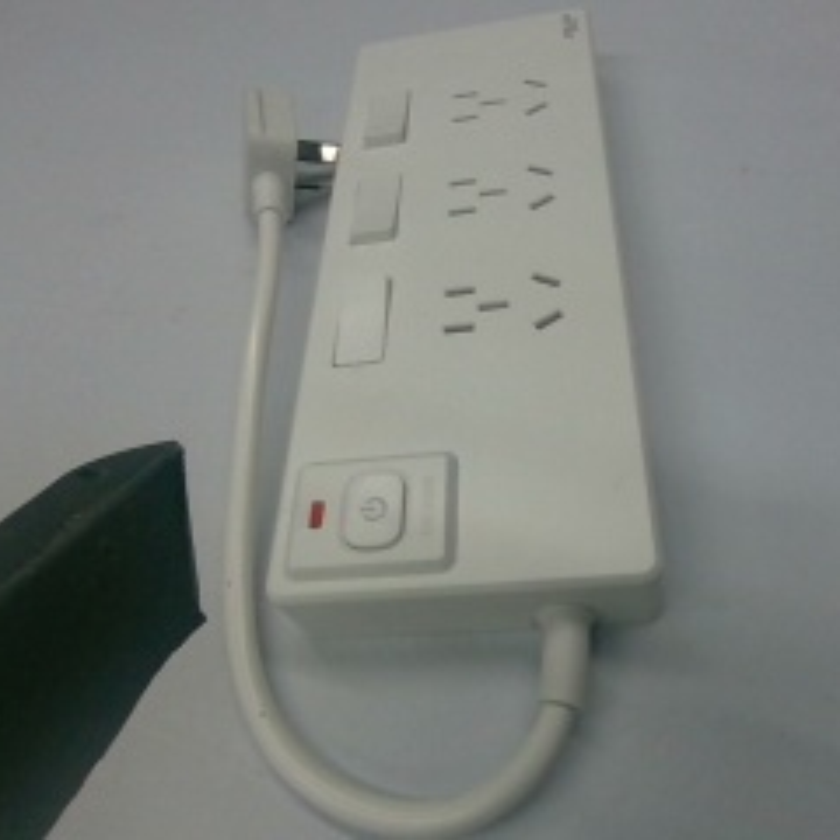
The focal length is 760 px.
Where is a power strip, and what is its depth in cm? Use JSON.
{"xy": [467, 505], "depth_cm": 16.9}
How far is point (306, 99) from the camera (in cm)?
31.3
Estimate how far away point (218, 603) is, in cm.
19.3
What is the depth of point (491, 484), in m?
0.171
